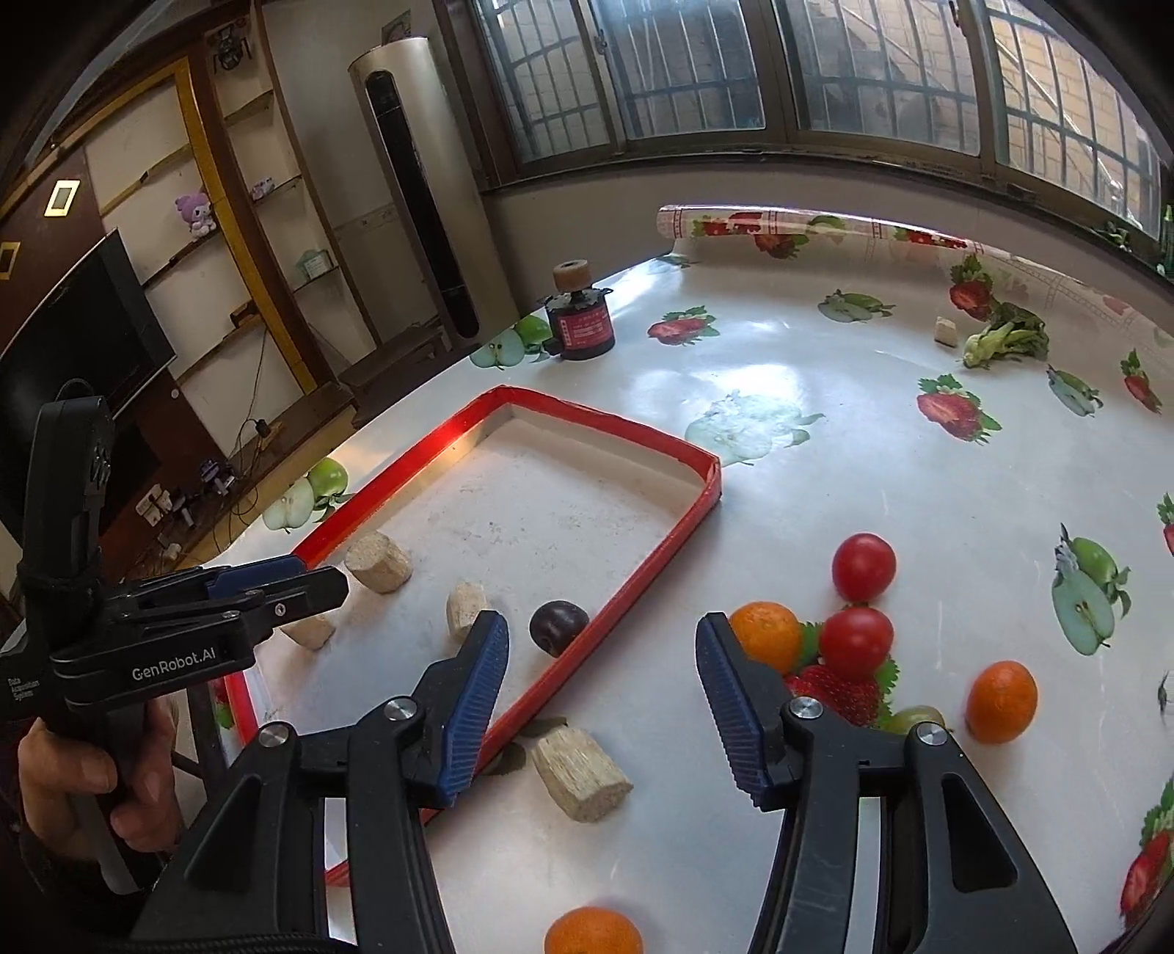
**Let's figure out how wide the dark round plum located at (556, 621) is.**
2.2 cm

